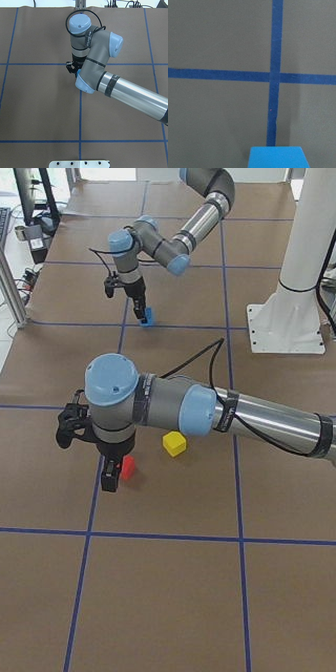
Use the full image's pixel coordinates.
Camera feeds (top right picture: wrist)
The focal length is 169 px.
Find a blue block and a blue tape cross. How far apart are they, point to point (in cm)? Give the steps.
Blue block: pixel (277, 159), depth ≈ 13.9 cm
Blue tape cross: pixel (275, 76), depth ≈ 16.8 cm
Difference across the image ≈ 6.9 cm
Depth difference = 16.8 - 13.9 = 2.9 cm
Straight-line distance = √(difference across the image² + depth difference²) = √(6.9² + 2.9²) = 7.5 cm
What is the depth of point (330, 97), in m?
0.172
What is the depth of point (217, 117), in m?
0.177
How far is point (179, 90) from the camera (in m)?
0.171
